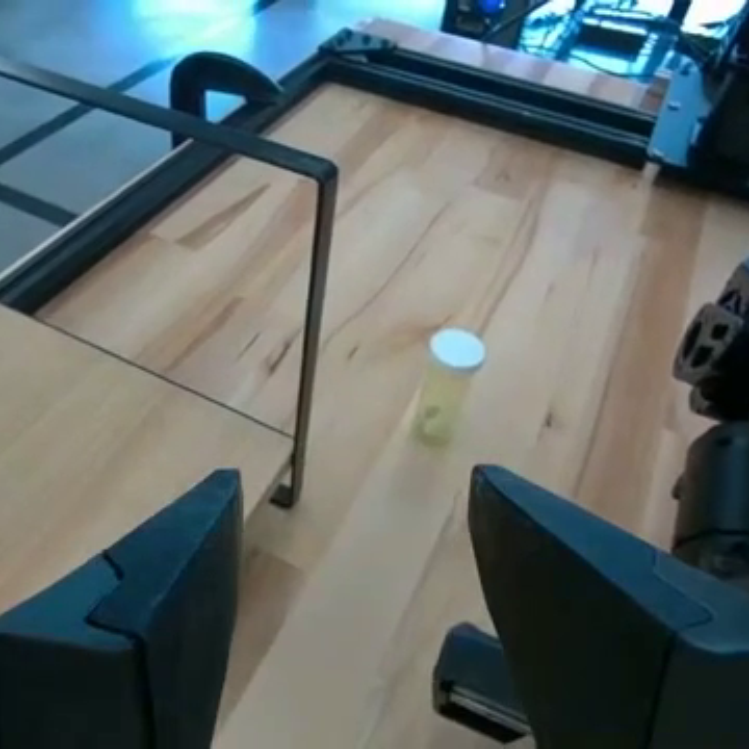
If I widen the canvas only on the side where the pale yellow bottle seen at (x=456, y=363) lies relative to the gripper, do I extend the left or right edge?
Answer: Right
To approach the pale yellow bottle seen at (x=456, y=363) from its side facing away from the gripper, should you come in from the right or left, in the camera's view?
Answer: Right
